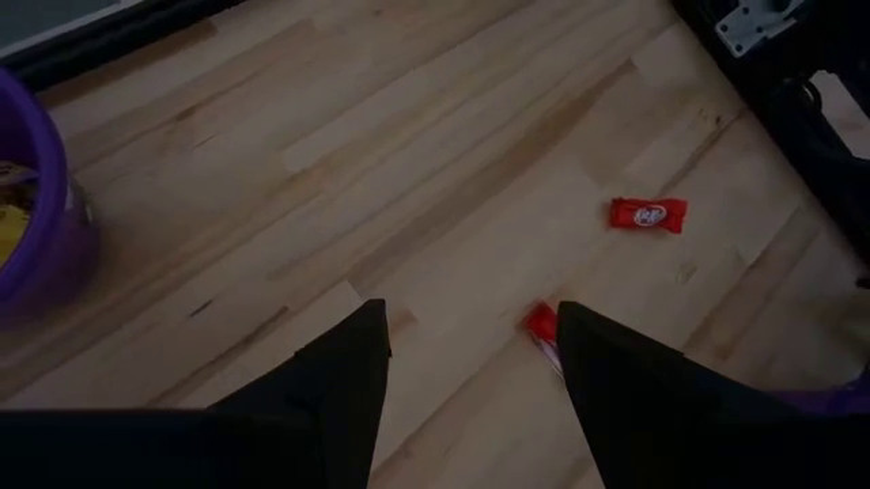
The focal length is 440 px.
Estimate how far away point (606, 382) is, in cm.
8.1
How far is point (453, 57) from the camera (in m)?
0.442
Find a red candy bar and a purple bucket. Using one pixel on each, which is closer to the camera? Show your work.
Red candy bar: pixel (635, 215), depth ≈ 45.2 cm
Purple bucket: pixel (49, 265), depth ≈ 22.1 cm
Depths: 22.1 < 45.2
Closer: purple bucket
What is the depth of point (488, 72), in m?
0.451
